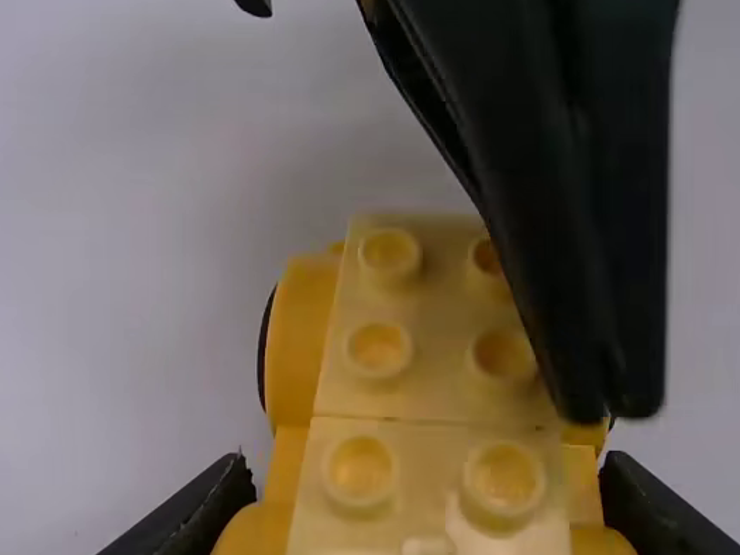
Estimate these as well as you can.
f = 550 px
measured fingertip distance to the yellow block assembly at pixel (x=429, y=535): 1.3 in.
